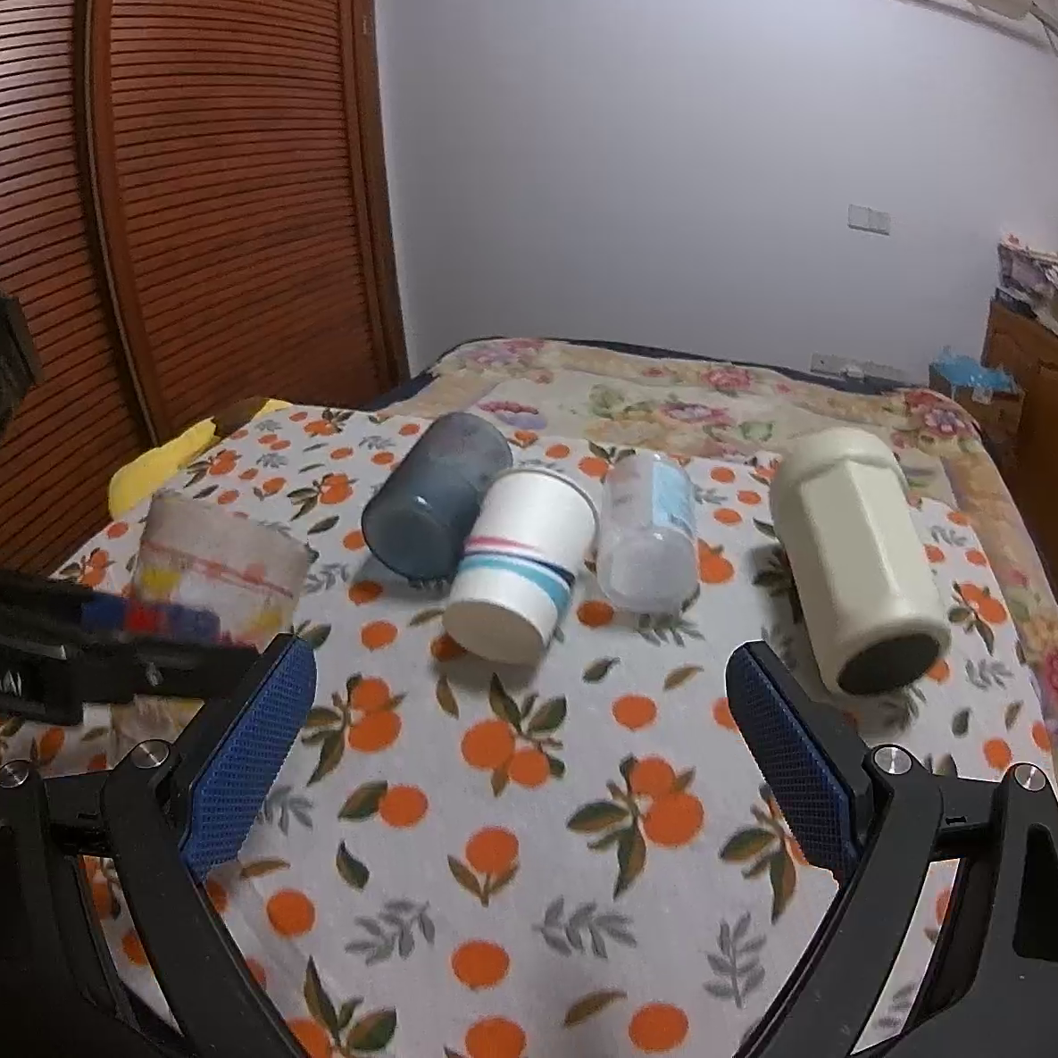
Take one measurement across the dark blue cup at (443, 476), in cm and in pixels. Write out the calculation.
True size ≈ 11.6 cm
Opposite edges: (393, 572), (476, 415)
Size in the image = √((476 − 393)² + (572 − 415)²) = 178 px
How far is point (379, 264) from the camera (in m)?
1.325
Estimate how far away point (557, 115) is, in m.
1.765
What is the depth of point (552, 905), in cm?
16.5
